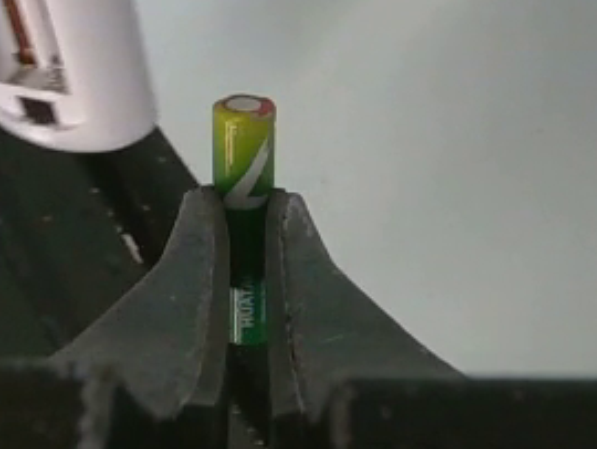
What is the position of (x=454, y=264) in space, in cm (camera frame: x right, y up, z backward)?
(5.6, -1.4, -31.7)

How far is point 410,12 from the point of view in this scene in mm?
327

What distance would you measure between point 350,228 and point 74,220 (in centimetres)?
13.6

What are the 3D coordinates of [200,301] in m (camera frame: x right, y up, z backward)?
(-0.011, -0.008, -0.096)

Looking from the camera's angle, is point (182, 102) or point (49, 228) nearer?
point (182, 102)

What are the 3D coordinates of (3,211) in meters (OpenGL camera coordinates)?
(-0.143, 0.006, -0.415)

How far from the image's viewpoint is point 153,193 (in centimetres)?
38.2

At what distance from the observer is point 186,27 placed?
1.235ft

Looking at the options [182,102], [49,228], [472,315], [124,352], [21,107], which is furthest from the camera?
[49,228]

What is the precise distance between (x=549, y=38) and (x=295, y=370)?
254 mm

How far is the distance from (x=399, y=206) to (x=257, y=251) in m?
0.219

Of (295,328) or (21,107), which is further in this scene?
(21,107)

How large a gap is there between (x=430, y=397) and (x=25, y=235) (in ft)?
1.298

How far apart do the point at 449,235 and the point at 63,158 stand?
0.187 metres

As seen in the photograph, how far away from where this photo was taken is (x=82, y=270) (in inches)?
15.40

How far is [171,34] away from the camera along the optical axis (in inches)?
14.95

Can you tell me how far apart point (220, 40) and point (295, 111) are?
50mm

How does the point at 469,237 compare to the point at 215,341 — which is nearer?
the point at 215,341

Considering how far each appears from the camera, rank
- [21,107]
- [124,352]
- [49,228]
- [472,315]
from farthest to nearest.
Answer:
[49,228] → [472,315] → [21,107] → [124,352]

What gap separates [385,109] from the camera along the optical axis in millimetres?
331

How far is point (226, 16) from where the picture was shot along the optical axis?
36.6 centimetres

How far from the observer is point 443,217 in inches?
12.60

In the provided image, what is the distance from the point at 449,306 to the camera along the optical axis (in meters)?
0.318
